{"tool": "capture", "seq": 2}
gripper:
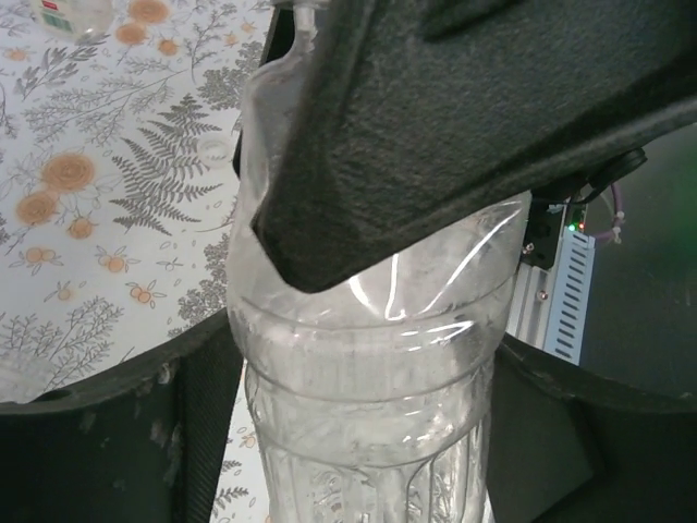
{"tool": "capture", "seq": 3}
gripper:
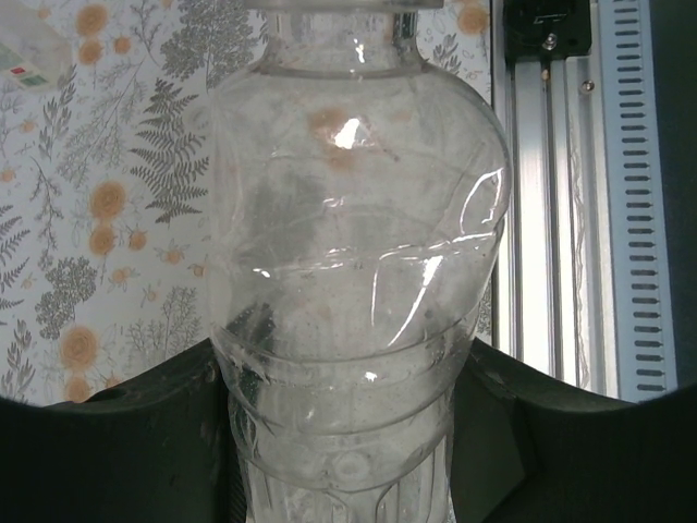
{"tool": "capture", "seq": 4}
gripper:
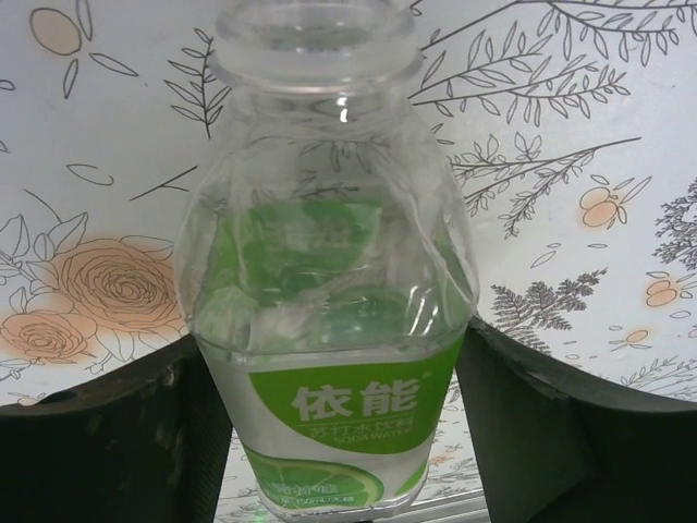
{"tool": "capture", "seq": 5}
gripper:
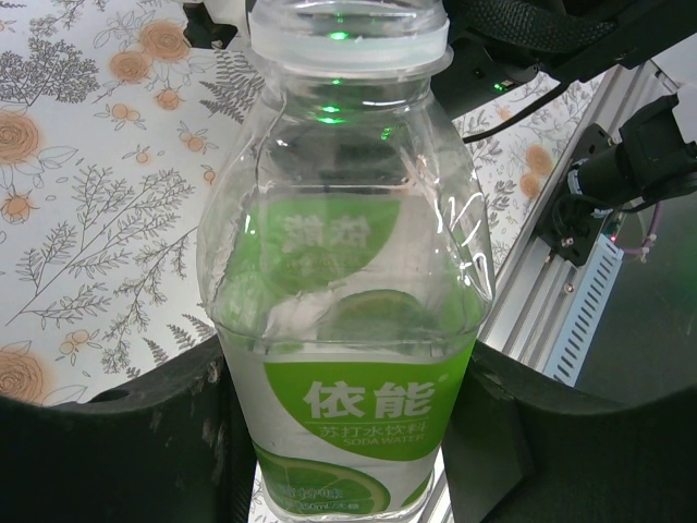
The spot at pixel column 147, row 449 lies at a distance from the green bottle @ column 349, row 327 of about 4 cm.
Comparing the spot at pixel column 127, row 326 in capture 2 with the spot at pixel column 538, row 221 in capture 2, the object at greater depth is the spot at pixel column 538, row 221 in capture 2.
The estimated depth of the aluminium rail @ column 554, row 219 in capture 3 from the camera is 35 cm.
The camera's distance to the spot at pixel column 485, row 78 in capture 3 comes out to 38 cm.
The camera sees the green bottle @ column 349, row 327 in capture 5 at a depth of 7 cm.
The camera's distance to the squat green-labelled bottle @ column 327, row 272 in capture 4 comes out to 8 cm.
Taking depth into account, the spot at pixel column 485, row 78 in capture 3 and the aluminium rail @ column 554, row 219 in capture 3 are 14 cm apart.
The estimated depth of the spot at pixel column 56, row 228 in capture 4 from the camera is 12 cm.
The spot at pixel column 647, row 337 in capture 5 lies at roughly 49 cm from the camera.
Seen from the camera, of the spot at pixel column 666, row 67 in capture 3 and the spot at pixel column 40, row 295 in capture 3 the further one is the spot at pixel column 40, row 295 in capture 3.
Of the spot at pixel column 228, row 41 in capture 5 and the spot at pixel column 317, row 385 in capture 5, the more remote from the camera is the spot at pixel column 228, row 41 in capture 5.
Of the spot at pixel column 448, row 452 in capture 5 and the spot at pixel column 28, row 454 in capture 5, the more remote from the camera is the spot at pixel column 448, row 452 in capture 5.
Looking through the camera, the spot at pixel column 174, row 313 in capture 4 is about 15 cm away.
